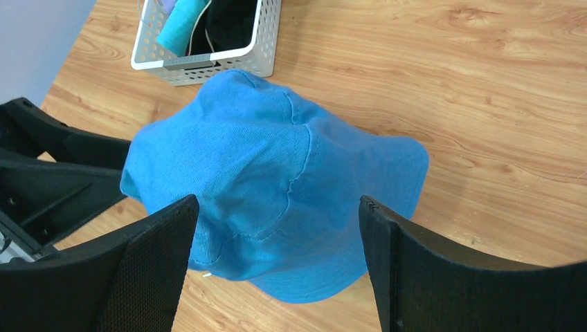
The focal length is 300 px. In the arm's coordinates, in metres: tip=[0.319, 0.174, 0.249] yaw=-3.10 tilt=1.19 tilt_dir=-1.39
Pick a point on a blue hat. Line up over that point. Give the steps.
Blue hat: pixel (277, 166)
Spot straight below the gripper: (292, 209)
Error right in the picture ≈ -0.004 m
Error up in the picture ≈ 0.022 m
Picture right, in the arm's axes = (cos(yaw), sin(yaw)) = (cos(-3.10), sin(-3.10)) = (-0.999, -0.042)
Picture up, in the arm's axes = (-sin(yaw), cos(yaw)) = (0.042, -0.999)
Move = error right · picture right + error up · picture up = -0.004 · (-0.999, -0.042) + 0.022 · (0.042, -0.999) = (0.005, -0.022) m
Target = tip + move = (0.319, 0.174) + (0.005, -0.022) = (0.324, 0.152) m
Distance to move = √(0.005² + (-0.022)²) = 0.023 m
Lined up before the move (within 0.02 m)? 0.023 ≥ 0.02, so no
